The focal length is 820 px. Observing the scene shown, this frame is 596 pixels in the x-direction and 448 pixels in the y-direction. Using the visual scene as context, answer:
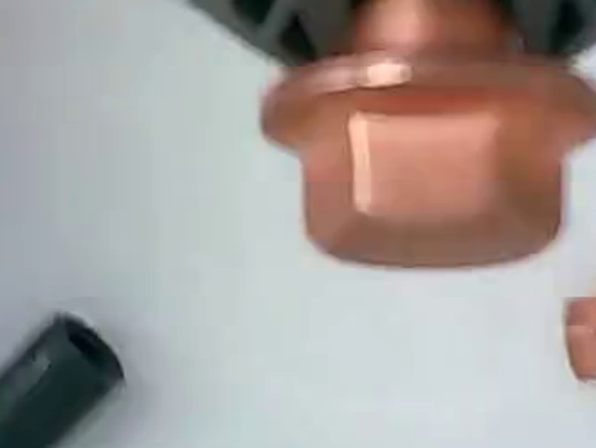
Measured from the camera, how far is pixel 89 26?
0.302m

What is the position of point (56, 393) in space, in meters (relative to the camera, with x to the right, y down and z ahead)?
(-0.083, 0.058, 0.274)

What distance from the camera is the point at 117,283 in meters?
0.299

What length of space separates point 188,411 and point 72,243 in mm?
76

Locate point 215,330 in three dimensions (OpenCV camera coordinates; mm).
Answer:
(-31, 40, 307)

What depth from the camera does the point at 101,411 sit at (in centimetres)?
29.4

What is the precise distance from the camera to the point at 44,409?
0.272 m

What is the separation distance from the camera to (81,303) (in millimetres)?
295

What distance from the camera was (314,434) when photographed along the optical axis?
12.38 inches

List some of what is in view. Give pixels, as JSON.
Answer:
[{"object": "copper bolt", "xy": [429, 159]}]

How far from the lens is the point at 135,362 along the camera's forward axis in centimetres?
29.9

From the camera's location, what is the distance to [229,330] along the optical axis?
0.308m
